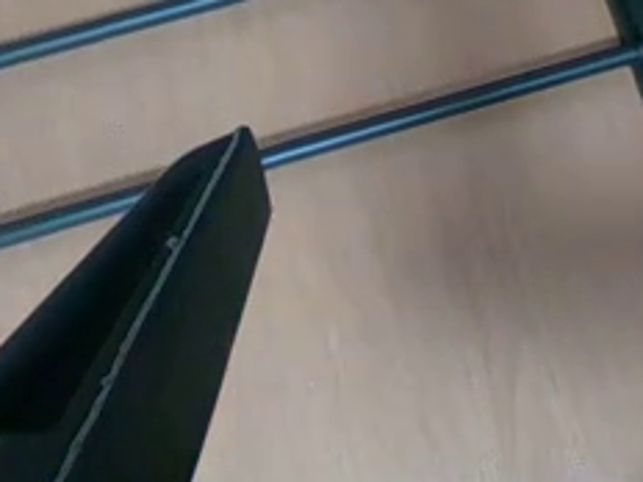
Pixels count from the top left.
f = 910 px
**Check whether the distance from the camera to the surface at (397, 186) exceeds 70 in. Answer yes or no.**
no

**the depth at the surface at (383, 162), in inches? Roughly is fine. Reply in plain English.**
From where the picture was taken, the surface at (383, 162) is about 31 in away.

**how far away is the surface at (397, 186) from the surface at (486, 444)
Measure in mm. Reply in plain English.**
The distance of the surface at (486, 444) from the surface at (397, 186) is about 230 mm.

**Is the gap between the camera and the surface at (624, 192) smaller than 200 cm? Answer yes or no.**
yes

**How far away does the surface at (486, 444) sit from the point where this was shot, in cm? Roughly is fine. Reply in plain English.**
The distance from the camera to the surface at (486, 444) is 73 cm.

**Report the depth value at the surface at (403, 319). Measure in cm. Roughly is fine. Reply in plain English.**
From the viewpoint of this photo, the surface at (403, 319) is 76 cm away.

